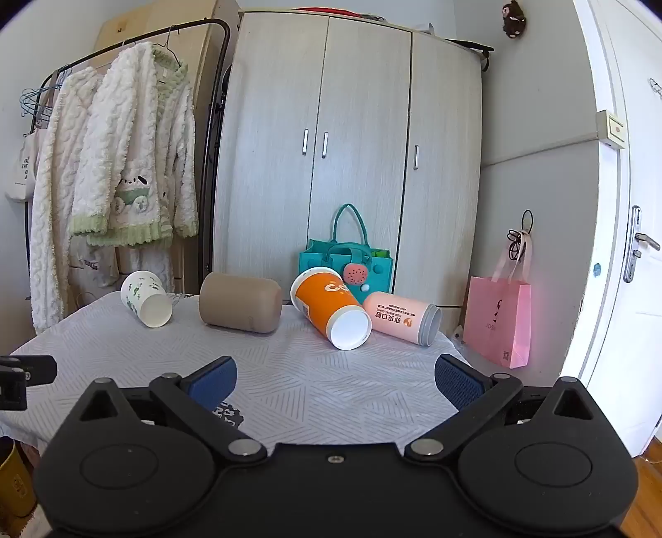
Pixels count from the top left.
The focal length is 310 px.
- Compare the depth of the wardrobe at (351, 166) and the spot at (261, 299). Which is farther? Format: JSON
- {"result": "wardrobe at (351, 166)"}
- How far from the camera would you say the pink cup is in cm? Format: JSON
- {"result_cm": 42.8}
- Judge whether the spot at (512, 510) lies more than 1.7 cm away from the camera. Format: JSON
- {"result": true}
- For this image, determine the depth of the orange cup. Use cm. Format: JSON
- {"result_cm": 39.8}
